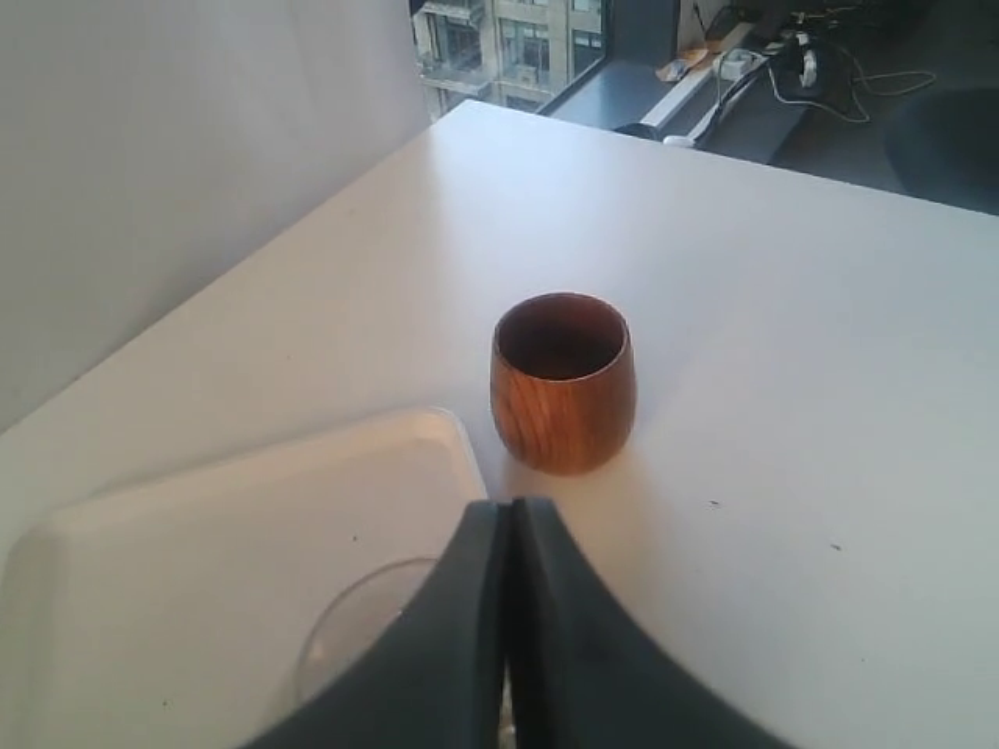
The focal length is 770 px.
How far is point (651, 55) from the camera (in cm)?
233.9
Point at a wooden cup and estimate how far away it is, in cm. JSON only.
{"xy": [564, 362], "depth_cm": 41.4}
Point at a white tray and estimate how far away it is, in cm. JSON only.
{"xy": [161, 604], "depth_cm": 37.1}
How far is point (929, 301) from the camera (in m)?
0.48
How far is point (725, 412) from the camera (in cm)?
42.8
